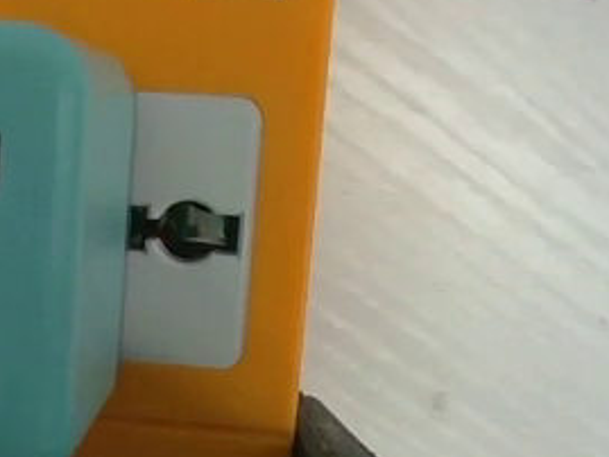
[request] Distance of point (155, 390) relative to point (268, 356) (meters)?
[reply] 0.015 m
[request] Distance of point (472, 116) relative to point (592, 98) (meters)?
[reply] 0.020 m
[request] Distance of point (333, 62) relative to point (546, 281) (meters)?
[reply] 0.052 m
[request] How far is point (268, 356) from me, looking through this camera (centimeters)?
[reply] 12.1 cm
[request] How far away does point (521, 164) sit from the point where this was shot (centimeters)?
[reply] 16.9 cm
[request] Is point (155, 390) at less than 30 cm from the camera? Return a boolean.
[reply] true
